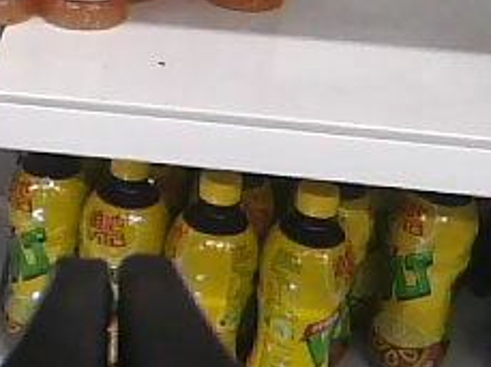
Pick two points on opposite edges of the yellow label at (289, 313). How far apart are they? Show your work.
Physical span ≈ 5.3 cm
Endpoints: (261, 309), (335, 321)
Apparent span = √((335 - 261)² + (321 - 309)²) = 75 px
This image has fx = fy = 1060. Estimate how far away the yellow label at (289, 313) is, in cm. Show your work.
Depth = focal length × physical span / apparent span = 1060 × 5.3 / 75 = 74.9 cm
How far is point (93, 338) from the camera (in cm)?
9.6
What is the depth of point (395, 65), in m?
0.729
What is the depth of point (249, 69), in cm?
70.5
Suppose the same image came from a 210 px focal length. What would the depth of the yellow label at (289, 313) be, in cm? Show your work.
Depth = focal length × physical span / apparent span = 210 × 5.3 / 75 = 14.8 cm
